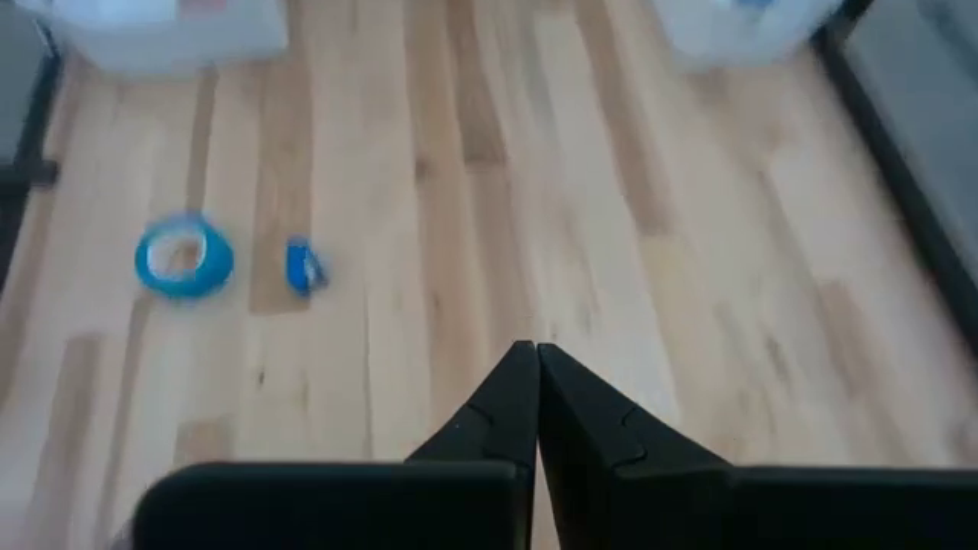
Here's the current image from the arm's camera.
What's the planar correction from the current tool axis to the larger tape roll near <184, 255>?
Left 254 mm and down 67 mm
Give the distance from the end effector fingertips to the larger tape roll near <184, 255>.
Approx. 384 mm
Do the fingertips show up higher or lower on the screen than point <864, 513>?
Higher
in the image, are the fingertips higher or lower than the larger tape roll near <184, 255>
Lower
